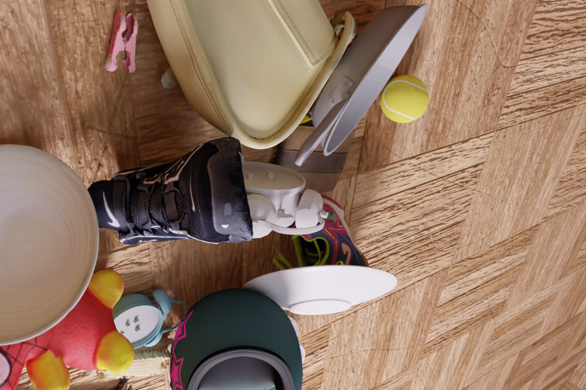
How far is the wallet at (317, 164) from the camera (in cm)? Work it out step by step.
Edge pixels: (351, 132), (332, 190)
Real size across the view ≈ 8.4 cm
Size in pixels = sqrt((351 - 332)^2 + (190 - 132)^2) = 61 px
Focal length ≈ 500 px
Distance from the camera = focal length * real size / size in pixels = 500 * 8.4 / 61 = 68.9 cm
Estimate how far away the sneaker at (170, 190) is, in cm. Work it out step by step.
Edge pixels: (88, 190), (246, 190)
Real size across the view ≈ 15.1 cm
Size in pixels = 246 - 88 = 158 px
Distance from the camera = focal length * real size / size in pixels = 500 * 15.1 / 158 = 47.8 cm
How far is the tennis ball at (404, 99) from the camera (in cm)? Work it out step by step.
Edge pixels: (380, 98), (429, 98)
Real size across the view ≈ 6.8 cm
Size in pixels = 429 - 380 = 49 px
Distance from the camera = focal length * real size / size in pixels = 500 * 6.8 / 49 = 69.4 cm
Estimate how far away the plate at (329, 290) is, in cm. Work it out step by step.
Edge pixels: (243, 286), (395, 286)
Real size across the view ≈ 22.4 cm
Size in pixels = 395 - 243 = 152 px
Distance from the camera = focal length * real size / size in pixels = 500 * 22.4 / 152 = 73.7 cm
